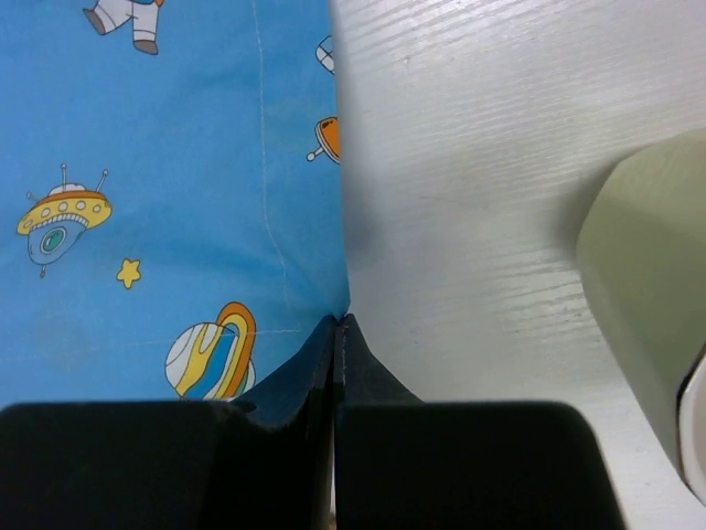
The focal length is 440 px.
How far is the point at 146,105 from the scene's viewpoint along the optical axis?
185mm

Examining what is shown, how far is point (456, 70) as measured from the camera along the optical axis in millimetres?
164

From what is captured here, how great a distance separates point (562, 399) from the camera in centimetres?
20.7

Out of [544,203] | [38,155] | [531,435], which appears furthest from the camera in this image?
[38,155]

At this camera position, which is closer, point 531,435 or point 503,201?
point 531,435

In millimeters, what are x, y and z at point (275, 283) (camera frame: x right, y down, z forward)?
(-36, 7, 198)

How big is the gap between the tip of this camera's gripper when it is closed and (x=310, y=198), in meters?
0.061

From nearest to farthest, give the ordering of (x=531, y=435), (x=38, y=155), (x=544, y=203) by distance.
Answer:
(x=531, y=435), (x=544, y=203), (x=38, y=155)

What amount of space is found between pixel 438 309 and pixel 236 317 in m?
0.095

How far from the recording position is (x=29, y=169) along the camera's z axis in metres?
0.204

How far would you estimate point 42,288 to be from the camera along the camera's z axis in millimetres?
224

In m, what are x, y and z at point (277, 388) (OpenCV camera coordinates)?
(-0.015, 0.024, 0.086)

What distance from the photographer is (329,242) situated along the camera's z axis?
187mm

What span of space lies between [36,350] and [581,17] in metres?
0.298

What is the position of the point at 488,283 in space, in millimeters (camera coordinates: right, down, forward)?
(59, 7, 192)

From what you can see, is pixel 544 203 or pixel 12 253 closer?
pixel 544 203

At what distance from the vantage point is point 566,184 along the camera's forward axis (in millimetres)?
172

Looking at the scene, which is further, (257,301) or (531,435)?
(257,301)

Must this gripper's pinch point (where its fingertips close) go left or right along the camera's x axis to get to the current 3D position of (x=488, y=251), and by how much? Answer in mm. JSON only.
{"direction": "right", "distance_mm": 62}

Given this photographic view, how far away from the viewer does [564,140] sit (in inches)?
6.53

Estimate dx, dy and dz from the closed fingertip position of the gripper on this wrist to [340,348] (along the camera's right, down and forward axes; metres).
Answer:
(0.001, 0.001, -0.038)

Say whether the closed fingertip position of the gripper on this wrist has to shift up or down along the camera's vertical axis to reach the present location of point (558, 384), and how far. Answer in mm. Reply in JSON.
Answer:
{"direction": "down", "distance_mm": 36}

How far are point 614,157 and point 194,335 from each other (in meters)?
0.200

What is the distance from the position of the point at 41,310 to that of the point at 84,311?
2.6 cm

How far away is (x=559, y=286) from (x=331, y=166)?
4.33 inches

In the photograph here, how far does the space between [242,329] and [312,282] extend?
1.80 inches

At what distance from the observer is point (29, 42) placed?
184mm
